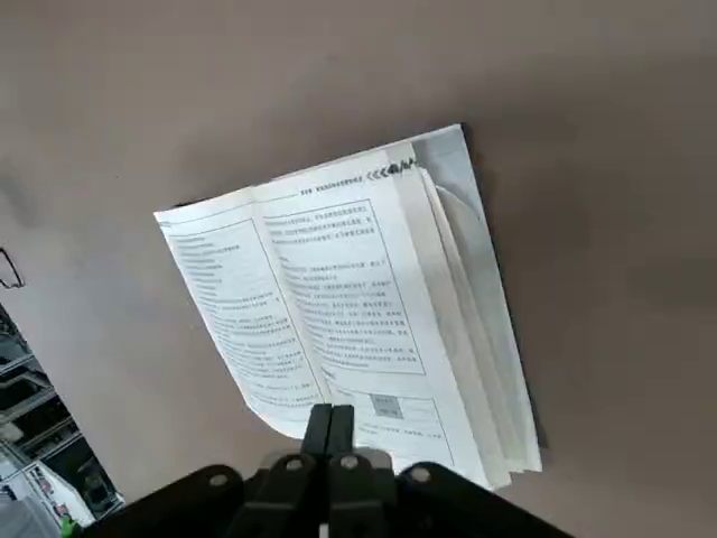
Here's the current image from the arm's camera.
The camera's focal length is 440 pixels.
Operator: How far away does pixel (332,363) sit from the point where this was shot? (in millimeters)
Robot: ~330 millimeters
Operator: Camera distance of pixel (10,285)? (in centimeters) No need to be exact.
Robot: ~97 centimeters
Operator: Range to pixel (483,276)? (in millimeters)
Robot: ~256 millimeters
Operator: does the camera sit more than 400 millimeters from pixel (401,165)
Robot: no
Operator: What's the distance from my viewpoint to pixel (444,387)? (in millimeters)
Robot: ~275 millimeters
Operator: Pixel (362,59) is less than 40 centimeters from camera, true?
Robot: yes
